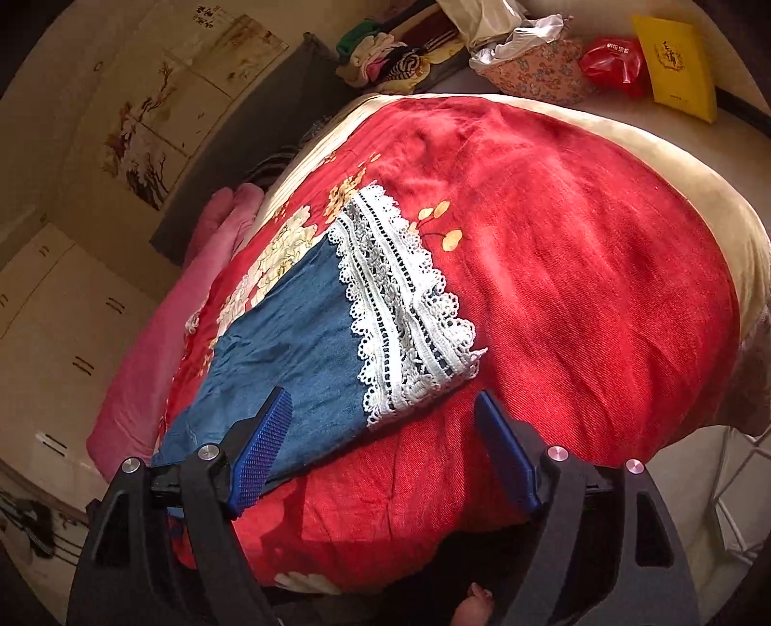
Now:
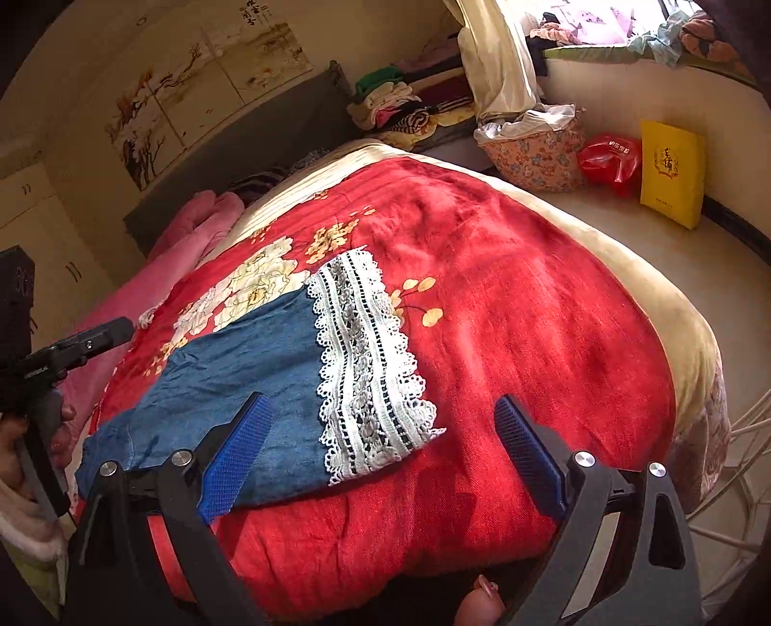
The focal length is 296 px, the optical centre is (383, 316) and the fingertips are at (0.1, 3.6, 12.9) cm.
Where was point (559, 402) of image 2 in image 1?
[606, 308]
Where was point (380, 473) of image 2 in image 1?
[423, 407]
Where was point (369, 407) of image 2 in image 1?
[403, 338]
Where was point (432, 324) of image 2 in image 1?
[453, 248]
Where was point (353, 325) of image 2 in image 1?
[371, 253]
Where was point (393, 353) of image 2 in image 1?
[419, 273]
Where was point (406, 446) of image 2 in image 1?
[445, 372]
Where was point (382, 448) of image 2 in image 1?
[419, 378]
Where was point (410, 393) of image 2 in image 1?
[443, 312]
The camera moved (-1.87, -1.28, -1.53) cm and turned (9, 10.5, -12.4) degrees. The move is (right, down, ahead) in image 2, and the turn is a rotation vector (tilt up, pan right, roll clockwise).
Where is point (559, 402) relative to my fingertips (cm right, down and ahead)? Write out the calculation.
In image 1: (606, 308)
Lens distortion: too large to triangulate
Estimated depth ≈ 12.8 cm
Right of the camera ≈ 9.1 cm
Down from the camera ≈ 4.4 cm
From the fingertips = (right, down, depth) - fingertips = (9.1, 4.4, 12.8) - (0.1, 3.6, 12.9) = (9.0, 0.8, -0.1) cm
Between the fingers? no
